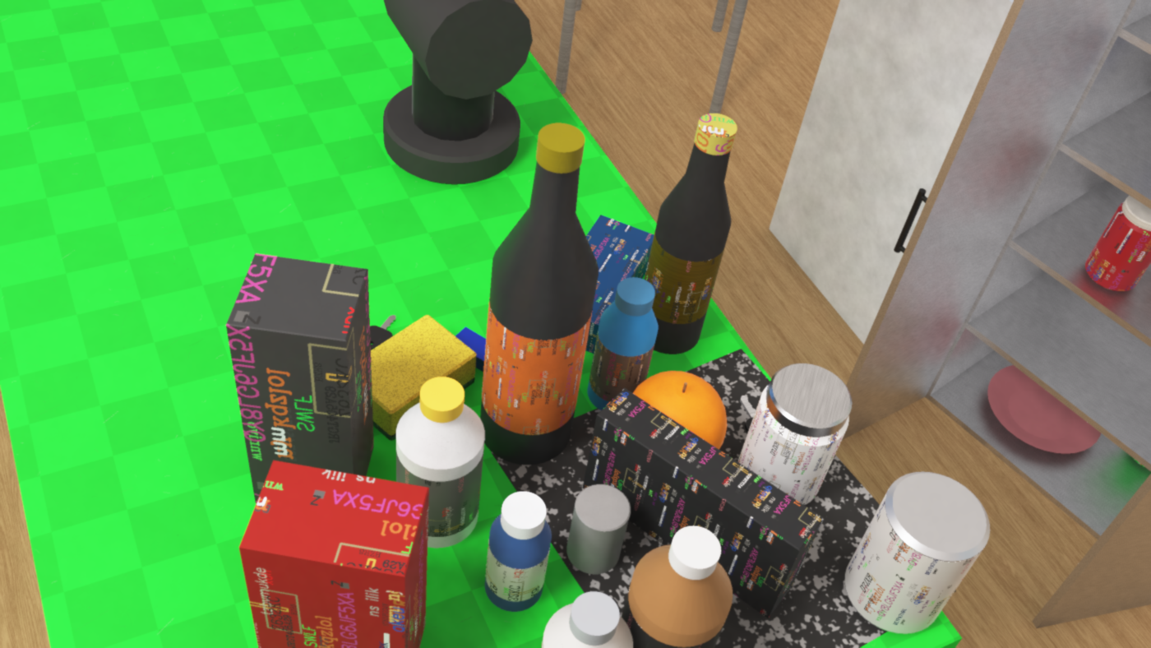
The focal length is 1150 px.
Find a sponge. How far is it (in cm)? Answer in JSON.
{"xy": [413, 367], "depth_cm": 93.3}
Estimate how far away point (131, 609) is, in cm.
80.4
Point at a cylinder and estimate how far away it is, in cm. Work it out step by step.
Location: (598, 529)
Edge pixels: (571, 522), (624, 536)
Span in pixels = sqrt((624 - 571)**2 + (536 - 522)**2) = 55 px
True span ~ 3.9 cm
Depth = focal length * true span / span in pixels = 1150 * 3.9 / 55 = 81.5 cm
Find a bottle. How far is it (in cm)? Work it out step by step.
Location: (539, 312)
Edge pixels: (490, 289), (594, 298)
Span in pixels = sqrt((594 - 490)**2 + (298 - 289)**2) = 104 px
True span ~ 7.4 cm
Depth = focal length * true span / span in pixels = 1150 * 7.4 / 104 = 81.8 cm
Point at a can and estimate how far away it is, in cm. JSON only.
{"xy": [916, 552], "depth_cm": 78.2}
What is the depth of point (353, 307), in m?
0.750
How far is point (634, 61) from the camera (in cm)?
291.9
